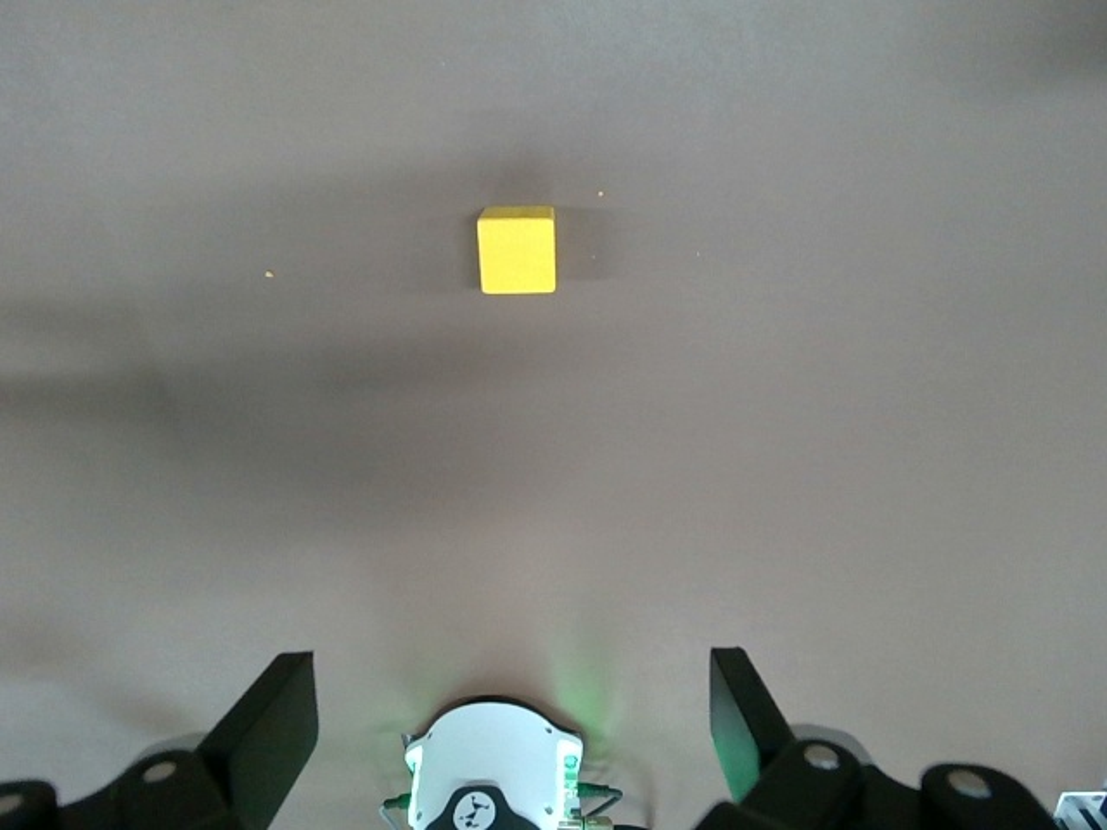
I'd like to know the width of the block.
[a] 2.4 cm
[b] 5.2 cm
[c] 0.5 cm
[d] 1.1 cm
[b] 5.2 cm
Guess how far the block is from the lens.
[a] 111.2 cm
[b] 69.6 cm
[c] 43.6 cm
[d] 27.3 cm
[c] 43.6 cm
